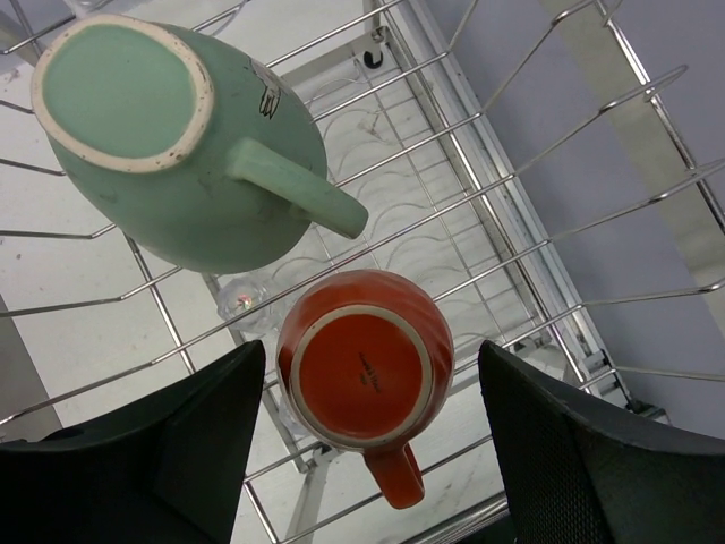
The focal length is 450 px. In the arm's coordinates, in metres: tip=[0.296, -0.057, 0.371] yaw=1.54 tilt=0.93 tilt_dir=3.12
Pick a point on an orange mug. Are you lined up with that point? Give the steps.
Orange mug: pixel (365, 363)
Spot straight below the gripper: (367, 332)
Error right in the picture ≈ 0.000 m
Error up in the picture ≈ -0.007 m
Picture right, in the arm's axes = (cos(yaw), sin(yaw)) = (cos(1.54), sin(1.54)) = (0.031, 1.000)
Picture up, in the arm's axes = (-sin(yaw), cos(yaw)) = (-1.000, 0.031)
Move = error right × picture right + error up × picture up = 0.000 × (0.031, 1.000) + (-0.007) × (-1.000, 0.031) = (0.007, 0.000) m
Goal = tip + move = (0.296, -0.057) + (0.007, 0.000) = (0.303, -0.057) m
Length of the move = √(0.007² + 0.000²) = 0.007 m
Lined up (within 0.02 m)? 0.007 < 0.02, so yes
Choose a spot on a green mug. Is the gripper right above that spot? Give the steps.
Green mug: pixel (170, 136)
Spot straight below the gripper: (367, 332)
Error right in the picture ≈ -0.052 m
Error up in the picture ≈ 0.054 m
Picture right, in the arm's axes = (cos(yaw), sin(yaw)) = (cos(1.54), sin(1.54)) = (0.031, 1.000)
Picture up, in the arm's axes = (-sin(yaw), cos(yaw)) = (-1.000, 0.031)
Move = error right × picture right + error up × picture up = -0.052 × (0.031, 1.000) + 0.054 × (-1.000, 0.031) = (-0.056, -0.050) m
Goal = tip + move = (0.296, -0.057) + (-0.056, -0.050) = (0.240, -0.107) m
Length of the move = √((-0.056)² + (-0.050)²) = 0.075 m
Lined up (within 0.02 m)? 0.075 ≥ 0.02, so no
